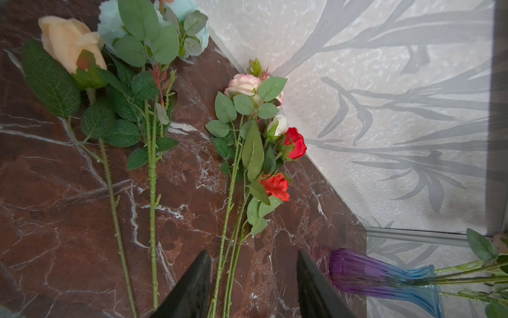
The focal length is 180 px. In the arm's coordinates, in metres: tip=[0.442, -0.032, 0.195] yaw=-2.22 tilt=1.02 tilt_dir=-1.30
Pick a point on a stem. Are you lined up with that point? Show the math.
Stem: pixel (113, 202)
Where the gripper would land if lowered straight down: (151, 236)
Offset right in the picture ~ -0.040 m
Offset up in the picture ~ 0.034 m
Picture right, in the arm's axes = (cos(yaw), sin(yaw)) = (cos(-2.22), sin(-2.22)) = (-0.605, -0.797)
Picture up, in the arm's axes = (-sin(yaw), cos(yaw)) = (0.797, -0.605)
Move = offset right * picture right + offset up * picture up = -0.040 * (-0.605, -0.797) + 0.034 * (0.797, -0.605) = (0.051, 0.011) m
New position = tip + move = (0.442, -0.032) + (0.051, 0.011) = (0.493, -0.021) m
Distance to move = sqrt(0.051**2 + 0.011**2) = 0.052 m
Lined up (within 0.02 m)? 0.052 >= 0.02, so no
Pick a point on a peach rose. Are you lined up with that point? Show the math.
Peach rose: pixel (67, 36)
Where the gripper would land if lowered straight down: (151, 236)
Offset right in the picture ~ -0.102 m
Offset up in the picture ~ 0.171 m
Picture right, in the arm's axes = (cos(yaw), sin(yaw)) = (cos(-2.22), sin(-2.22)) = (-0.605, -0.797)
Picture up, in the arm's axes = (-sin(yaw), cos(yaw)) = (0.797, -0.605)
Move = offset right * picture right + offset up * picture up = -0.102 * (-0.605, -0.797) + 0.171 * (0.797, -0.605) = (0.198, -0.022) m
New position = tip + move = (0.442, -0.032) + (0.198, -0.022) = (0.640, -0.054) m
Distance to move = sqrt(0.198**2 + (-0.022)**2) = 0.199 m
Lined up (within 0.02 m)? 0.199 >= 0.02, so no
